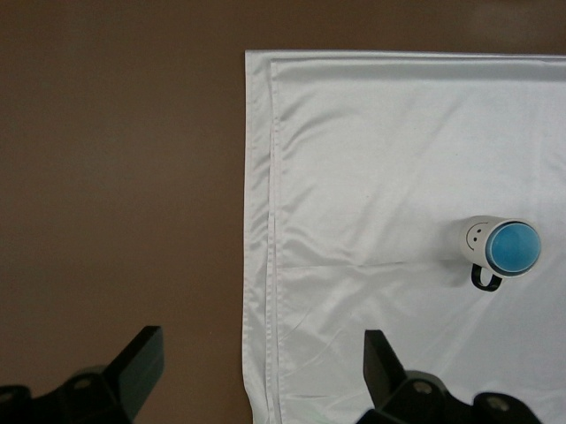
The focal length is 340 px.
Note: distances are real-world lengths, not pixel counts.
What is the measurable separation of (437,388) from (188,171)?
550mm

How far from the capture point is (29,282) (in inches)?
24.00

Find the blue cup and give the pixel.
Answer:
(514, 248)

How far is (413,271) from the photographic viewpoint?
61.3 cm

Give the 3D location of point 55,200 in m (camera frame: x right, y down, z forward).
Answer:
(-0.404, -0.026, 0.596)

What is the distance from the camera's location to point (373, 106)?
0.58 metres

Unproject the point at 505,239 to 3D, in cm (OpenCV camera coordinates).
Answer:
(33.5, 3.7, 51.9)

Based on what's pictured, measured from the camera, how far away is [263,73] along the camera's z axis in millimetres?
576

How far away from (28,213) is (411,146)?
2.229 feet

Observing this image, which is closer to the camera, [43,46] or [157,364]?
[157,364]

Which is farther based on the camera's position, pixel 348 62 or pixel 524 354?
pixel 524 354

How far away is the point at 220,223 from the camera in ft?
1.98

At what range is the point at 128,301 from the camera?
616 millimetres

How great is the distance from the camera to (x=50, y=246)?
60.4cm

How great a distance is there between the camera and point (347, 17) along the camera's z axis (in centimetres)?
56.7

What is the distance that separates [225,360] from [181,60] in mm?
536

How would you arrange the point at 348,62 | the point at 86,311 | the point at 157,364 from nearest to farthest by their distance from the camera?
the point at 157,364 < the point at 348,62 < the point at 86,311

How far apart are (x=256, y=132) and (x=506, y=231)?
1.402 feet

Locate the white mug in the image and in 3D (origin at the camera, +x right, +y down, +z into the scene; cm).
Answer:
(476,237), at (30.7, 3.4, 54.8)
